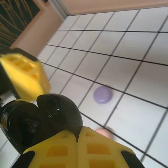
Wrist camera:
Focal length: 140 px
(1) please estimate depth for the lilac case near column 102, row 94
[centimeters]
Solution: 36.0 cm.
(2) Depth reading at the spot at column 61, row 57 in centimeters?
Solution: 57.7 cm.
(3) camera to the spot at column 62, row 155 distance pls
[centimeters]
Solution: 6.3 cm.
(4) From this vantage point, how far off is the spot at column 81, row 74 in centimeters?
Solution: 46.6 cm.
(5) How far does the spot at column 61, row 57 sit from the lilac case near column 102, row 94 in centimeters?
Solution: 29.4 cm.
